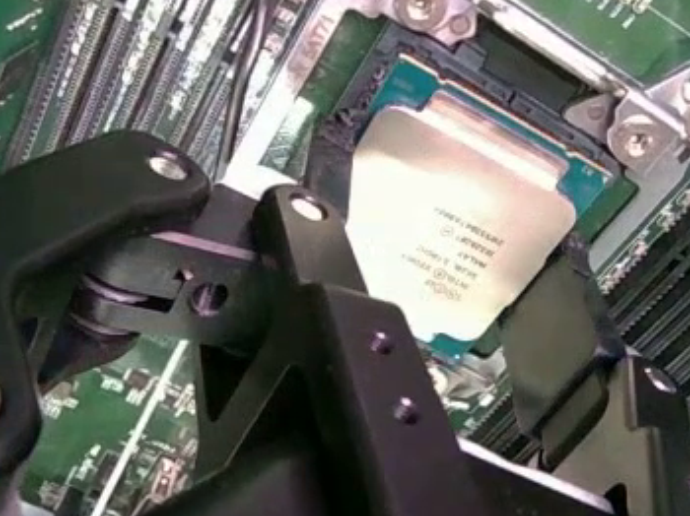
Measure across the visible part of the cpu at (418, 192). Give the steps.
Physical size ~ 4.3 cm
Edges: (353, 150), (540, 271)
Apparent size = sqrt((540 - 353)**2 + (271 - 150)**2) = 223 px
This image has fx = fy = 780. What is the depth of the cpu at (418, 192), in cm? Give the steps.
Distance = focal length * physical size / apparent size = 780 * 4.3 / 223 = 15.0 cm
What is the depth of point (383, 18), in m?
0.137
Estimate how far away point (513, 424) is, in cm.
18.7
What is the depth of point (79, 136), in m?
0.150
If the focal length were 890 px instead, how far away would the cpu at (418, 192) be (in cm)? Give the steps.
Distance = focal length * physical size / apparent size = 890 * 4.3 / 223 = 17.2 cm
